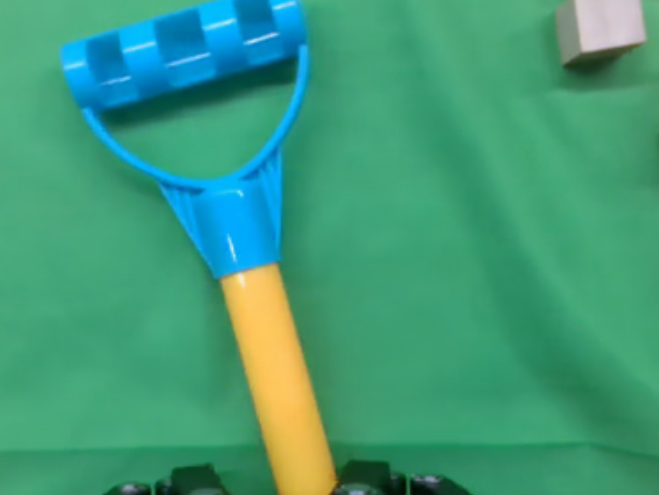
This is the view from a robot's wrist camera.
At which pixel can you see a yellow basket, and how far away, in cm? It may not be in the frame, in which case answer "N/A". N/A
